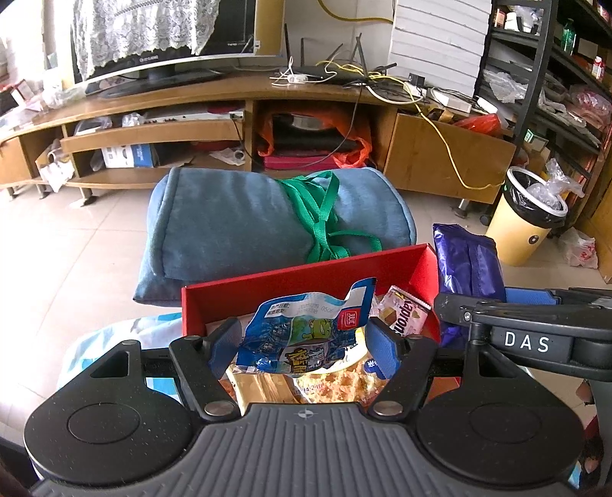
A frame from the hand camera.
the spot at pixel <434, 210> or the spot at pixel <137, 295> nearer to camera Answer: spot at pixel <137, 295>
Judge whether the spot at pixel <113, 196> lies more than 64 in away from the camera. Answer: no
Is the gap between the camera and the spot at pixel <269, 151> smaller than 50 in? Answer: yes
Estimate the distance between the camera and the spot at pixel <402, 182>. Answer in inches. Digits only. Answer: 31.5
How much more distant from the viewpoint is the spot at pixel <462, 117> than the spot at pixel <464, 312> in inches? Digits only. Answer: 20.9
